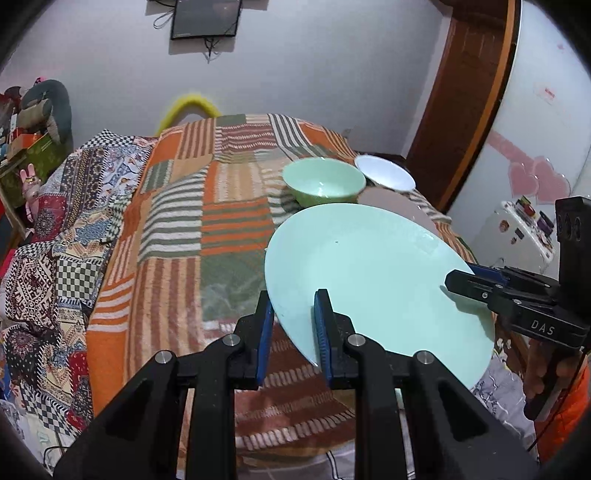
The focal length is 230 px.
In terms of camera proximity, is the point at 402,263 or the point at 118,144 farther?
the point at 118,144

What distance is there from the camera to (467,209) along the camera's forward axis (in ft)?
3.712

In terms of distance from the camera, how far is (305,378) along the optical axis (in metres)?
0.214

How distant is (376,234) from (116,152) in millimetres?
898

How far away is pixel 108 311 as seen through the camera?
0.249 m

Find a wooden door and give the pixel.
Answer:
(470, 95)

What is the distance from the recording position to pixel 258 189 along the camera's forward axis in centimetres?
41.5

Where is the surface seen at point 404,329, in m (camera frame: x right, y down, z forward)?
(0.074, 0.061, 0.134)

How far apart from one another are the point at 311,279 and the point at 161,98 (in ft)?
5.025

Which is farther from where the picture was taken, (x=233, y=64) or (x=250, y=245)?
(x=233, y=64)

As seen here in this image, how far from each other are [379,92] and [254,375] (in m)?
2.144

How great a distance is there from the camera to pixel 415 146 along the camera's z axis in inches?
79.00

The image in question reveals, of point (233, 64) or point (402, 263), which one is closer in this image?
point (402, 263)

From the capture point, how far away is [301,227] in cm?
17.1

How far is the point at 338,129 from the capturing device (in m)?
1.745

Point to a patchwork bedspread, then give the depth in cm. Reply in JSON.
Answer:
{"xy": [207, 229], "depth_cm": 33.9}

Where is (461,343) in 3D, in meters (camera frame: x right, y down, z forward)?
(0.119, 0.074, 0.119)

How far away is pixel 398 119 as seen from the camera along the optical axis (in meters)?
1.873

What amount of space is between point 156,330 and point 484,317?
1.082 ft
